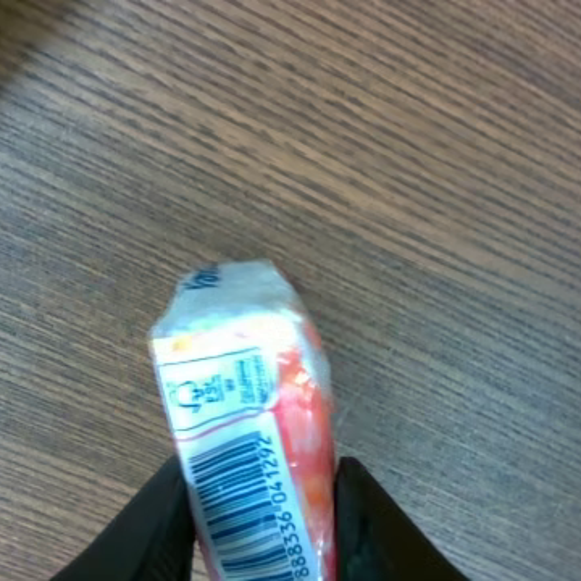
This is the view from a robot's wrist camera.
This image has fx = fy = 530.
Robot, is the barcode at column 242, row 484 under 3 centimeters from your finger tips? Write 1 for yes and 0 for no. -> 1
